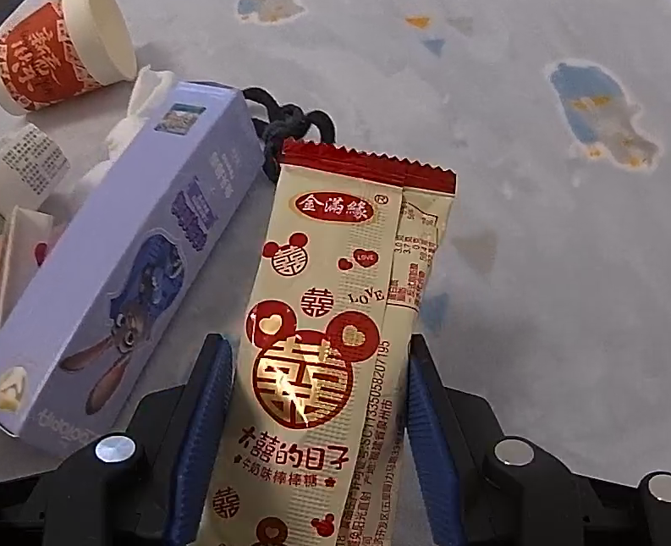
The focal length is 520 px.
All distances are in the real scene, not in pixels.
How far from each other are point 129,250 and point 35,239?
4.2 centimetres

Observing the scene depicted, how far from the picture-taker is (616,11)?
30.0cm

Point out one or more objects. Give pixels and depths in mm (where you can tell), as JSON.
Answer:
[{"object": "black hair tie", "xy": [289, 126]}, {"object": "red-and-cream candy wrapper", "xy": [323, 358], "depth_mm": 110}]

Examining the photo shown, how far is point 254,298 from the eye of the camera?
0.116 metres

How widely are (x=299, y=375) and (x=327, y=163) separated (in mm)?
56

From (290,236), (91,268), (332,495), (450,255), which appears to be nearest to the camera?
(332,495)

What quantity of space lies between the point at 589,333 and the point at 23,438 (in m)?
0.198

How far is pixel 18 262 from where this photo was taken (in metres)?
0.165

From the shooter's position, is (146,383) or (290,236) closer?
(290,236)

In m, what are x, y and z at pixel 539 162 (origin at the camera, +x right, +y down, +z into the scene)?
(0.096, -0.050, 0.227)

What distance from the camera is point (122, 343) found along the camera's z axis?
0.169 meters

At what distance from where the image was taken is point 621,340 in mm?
178

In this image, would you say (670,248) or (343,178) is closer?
(343,178)

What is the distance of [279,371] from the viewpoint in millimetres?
109

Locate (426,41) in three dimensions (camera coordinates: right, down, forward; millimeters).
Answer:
(56, -136, 285)

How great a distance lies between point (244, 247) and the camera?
21.4 cm

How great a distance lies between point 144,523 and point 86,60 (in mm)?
258

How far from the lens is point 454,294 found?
195 mm
